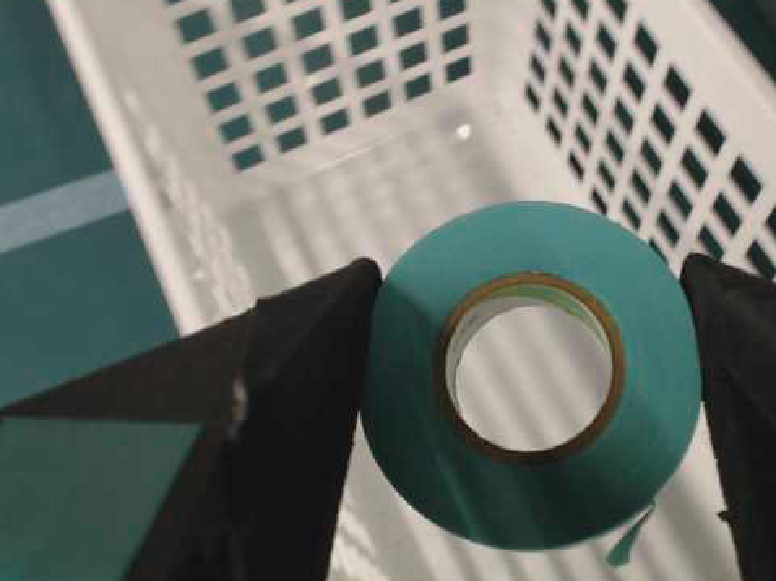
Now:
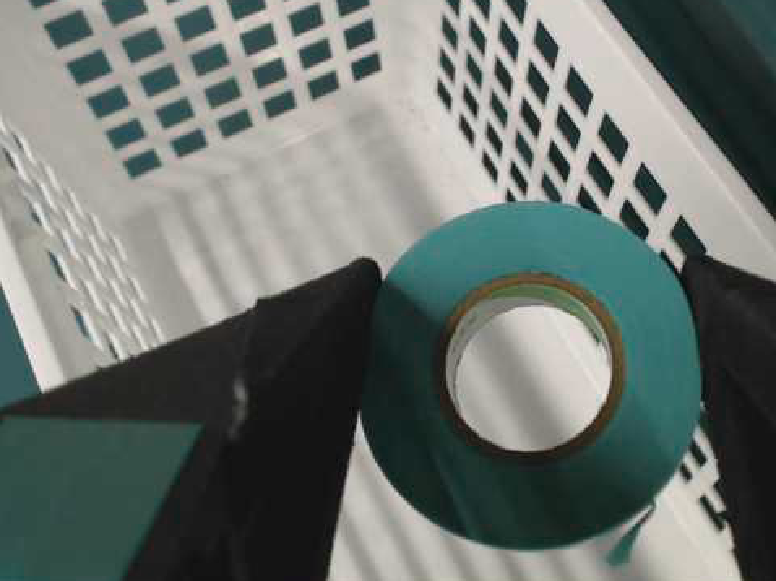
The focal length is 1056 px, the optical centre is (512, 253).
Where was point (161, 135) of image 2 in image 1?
[267, 131]
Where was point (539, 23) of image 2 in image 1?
[641, 23]
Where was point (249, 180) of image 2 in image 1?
[344, 177]
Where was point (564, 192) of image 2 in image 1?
[653, 187]
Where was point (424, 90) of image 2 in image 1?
[512, 92]
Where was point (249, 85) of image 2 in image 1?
[351, 84]
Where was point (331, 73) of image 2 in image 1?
[426, 75]
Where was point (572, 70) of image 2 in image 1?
[671, 68]
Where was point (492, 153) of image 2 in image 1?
[580, 152]
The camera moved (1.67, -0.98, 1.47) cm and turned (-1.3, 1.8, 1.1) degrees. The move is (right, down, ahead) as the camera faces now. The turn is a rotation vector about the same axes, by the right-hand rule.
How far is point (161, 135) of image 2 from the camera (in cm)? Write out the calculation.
Same point in image 1: (267, 131)
Lens distortion: small
Corrected for the turn = (267, 131) rotated by (1.3, -1.8, -1.1) degrees = (228, 111)
Disparity in x = 228 − 161 = 67 px
Pixels from centre = 228 − 512 = -284 px
Depth = (focal length × move right − pixels from centre × move ahead) ÷ disparity = (1056 × 1.67 − (-284) × 1.47) ÷ 67 = (1763.52 − (-417.48)) ÷ 67 = 2181 ÷ 67 = 32.6 cm
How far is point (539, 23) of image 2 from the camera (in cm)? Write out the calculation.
Same point in image 1: (641, 23)
Lens distortion: small
Corrected for the turn = (641, 23) rotated by (1.3, -1.8, -1.1) degrees = (603, -4)
Disparity in x = 603 − 539 = 64 px
Pixels from centre = 603 − 512 = 91 px
Depth = (focal length × move right − pixels from centre × move ahead) ÷ disparity = (1056 × 1.67 − 91 × 1.47) ÷ 64 = (1763.52 − 133.77) ÷ 64 = 1629.75 ÷ 64 = 25.5 cm
